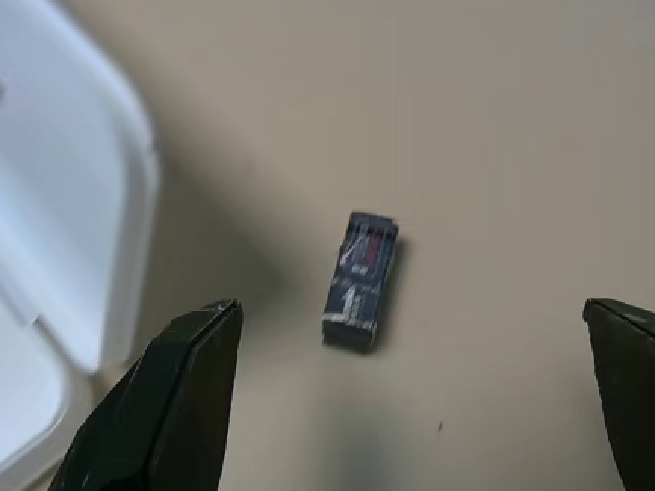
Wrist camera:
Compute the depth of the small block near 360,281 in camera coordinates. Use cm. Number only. 17.8
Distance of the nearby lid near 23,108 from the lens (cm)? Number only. 15.7
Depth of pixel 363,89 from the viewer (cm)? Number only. 23.3
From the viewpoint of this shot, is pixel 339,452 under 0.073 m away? no
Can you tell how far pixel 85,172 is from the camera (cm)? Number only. 14.0
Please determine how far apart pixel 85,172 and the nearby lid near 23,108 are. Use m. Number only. 0.033
